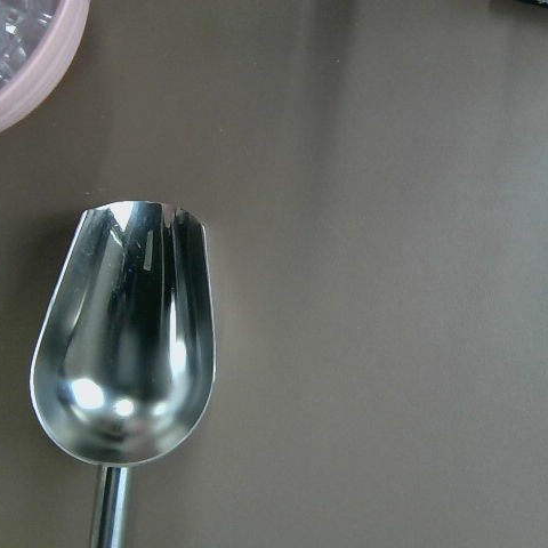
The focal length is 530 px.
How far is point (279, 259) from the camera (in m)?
0.326
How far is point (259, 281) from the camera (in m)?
0.326
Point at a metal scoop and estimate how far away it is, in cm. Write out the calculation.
Pixel: (121, 381)
Endpoints: (37, 347), (208, 399)
Size in the image = √((208 - 37)² + (399 - 347)²) = 179 px
True size ≈ 9.7 cm
Depth = focal length · true size / size in the image = 530 · 9.7 / 179 = 28.7 cm
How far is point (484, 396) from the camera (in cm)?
33.4
